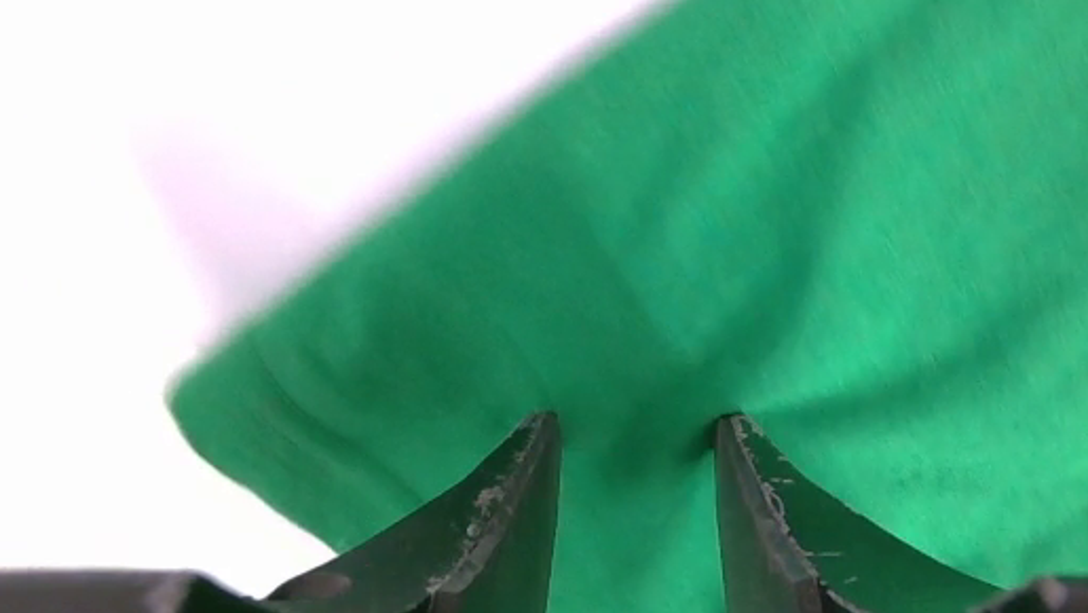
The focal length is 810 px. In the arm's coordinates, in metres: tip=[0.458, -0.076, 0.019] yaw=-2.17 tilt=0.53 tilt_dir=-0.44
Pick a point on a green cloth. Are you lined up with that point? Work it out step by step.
Green cloth: pixel (939, 193)
Spot straight below the gripper: (644, 396)
Error right in the picture ~ 0.054 m
Error up in the picture ~ 0.040 m
Picture right, in the arm's axes = (cos(yaw), sin(yaw)) = (cos(-2.17), sin(-2.17)) = (-0.564, -0.826)
Picture up, in the arm's axes = (-sin(yaw), cos(yaw)) = (0.826, -0.564)
Move = error right * picture right + error up * picture up = 0.054 * (-0.564, -0.826) + 0.040 * (0.826, -0.564) = (0.003, -0.067) m
Target = tip + move = (0.458, -0.076) + (0.003, -0.067) = (0.461, -0.143) m
Length of the move = sqrt(0.003**2 + (-0.067)**2) = 0.067 m
Lined up (within 0.02 m)? 0.067 >= 0.02, so no
